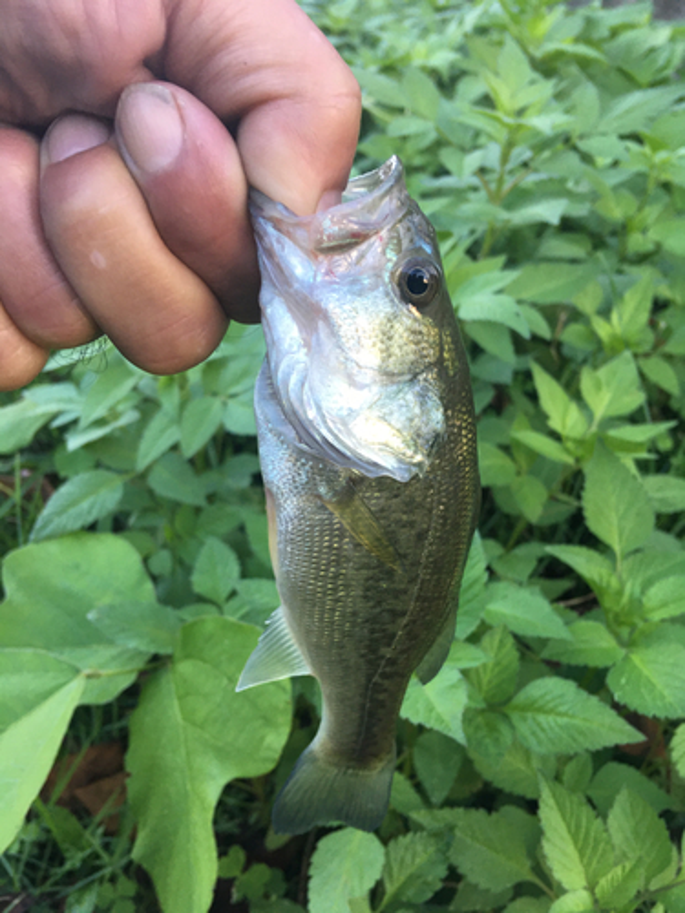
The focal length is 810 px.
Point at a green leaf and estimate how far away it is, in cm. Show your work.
Pixel: (565, 718)
Opposite edges: (506, 705), (642, 736)
Size in pixels = √((642 − 506)² + (736 − 705)²) = 139 px
Real size ≈ 4.2 cm
Depth = focal length × real size ÷ size in pixels = 810 × 4.2 ÷ 139 = 24.5 cm
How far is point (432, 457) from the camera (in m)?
0.21
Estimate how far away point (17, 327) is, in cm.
19.6
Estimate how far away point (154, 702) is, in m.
0.26
